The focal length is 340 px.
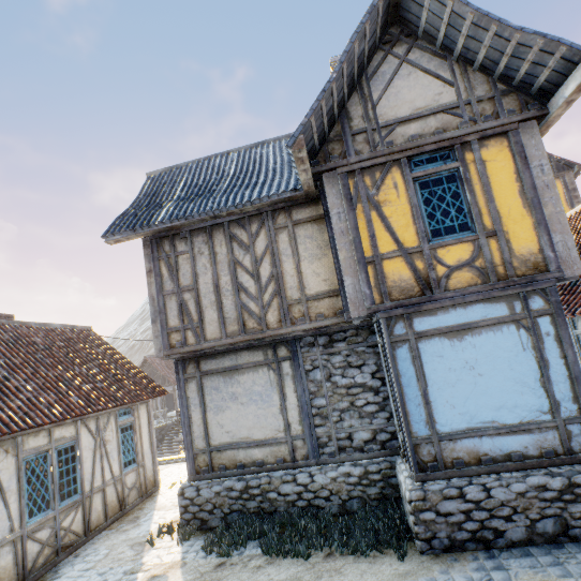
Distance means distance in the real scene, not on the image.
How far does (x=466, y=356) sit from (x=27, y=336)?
11.9m

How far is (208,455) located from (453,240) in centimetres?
710

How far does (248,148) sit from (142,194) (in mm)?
3466

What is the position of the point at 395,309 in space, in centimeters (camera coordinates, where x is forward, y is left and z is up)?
(629, -192, -36)

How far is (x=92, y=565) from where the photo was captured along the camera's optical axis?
6819 mm

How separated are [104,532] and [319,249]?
883 centimetres

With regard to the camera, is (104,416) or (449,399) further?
(104,416)

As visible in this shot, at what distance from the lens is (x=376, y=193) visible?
6842 millimetres

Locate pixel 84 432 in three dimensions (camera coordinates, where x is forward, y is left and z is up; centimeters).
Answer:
(859, 526, -364)

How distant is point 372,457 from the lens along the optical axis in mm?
7349

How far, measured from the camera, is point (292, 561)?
19.0ft

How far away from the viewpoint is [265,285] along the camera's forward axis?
781 cm

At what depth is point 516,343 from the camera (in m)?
5.90

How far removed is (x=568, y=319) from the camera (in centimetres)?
855

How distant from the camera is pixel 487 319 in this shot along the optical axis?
6005 mm

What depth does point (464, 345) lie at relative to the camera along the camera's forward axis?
6028mm

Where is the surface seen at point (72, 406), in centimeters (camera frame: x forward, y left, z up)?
(851, 549, -294)

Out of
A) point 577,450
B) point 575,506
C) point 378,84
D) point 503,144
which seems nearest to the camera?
point 575,506

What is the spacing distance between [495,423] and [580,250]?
6398 mm

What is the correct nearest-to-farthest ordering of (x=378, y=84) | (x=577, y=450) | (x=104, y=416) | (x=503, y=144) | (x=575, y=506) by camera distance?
1. (x=575, y=506)
2. (x=577, y=450)
3. (x=503, y=144)
4. (x=378, y=84)
5. (x=104, y=416)

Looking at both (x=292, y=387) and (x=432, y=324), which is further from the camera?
(x=292, y=387)

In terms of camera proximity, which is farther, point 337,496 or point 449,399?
point 337,496

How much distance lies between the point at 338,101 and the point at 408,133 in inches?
59.9
